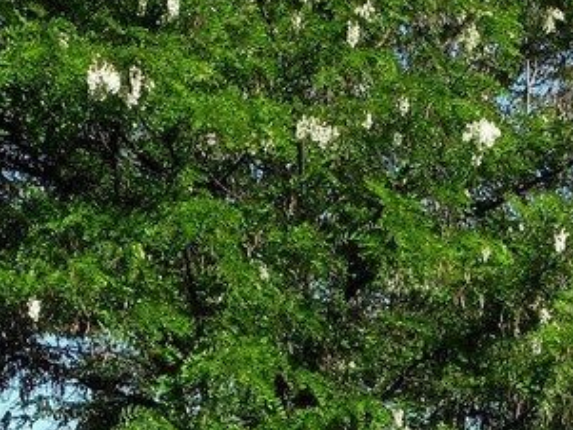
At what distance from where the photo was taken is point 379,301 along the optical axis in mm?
15912

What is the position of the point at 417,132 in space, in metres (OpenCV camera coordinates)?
(1.05, -0.66, 14.94)

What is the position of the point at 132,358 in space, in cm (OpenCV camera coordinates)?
(-130, 121, 1572)

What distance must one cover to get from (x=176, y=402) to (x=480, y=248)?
259 centimetres

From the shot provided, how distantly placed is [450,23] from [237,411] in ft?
14.6

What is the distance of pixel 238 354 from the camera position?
44.6 feet

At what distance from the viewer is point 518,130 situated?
52.1 ft

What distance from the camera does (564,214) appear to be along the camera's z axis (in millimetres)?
14456

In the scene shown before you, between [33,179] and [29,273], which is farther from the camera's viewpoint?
[33,179]

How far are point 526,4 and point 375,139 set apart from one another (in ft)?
8.58

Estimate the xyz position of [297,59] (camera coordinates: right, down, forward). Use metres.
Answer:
(0.09, -1.28, 15.35)

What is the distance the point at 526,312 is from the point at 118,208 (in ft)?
10.8

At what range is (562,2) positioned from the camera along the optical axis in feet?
55.8

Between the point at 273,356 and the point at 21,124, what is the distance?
10.5 ft

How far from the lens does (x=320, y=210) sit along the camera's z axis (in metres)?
15.6

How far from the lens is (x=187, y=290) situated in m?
14.6

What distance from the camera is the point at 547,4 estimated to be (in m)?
17.0

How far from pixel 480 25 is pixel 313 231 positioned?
8.75ft

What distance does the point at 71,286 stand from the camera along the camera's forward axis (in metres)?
13.6
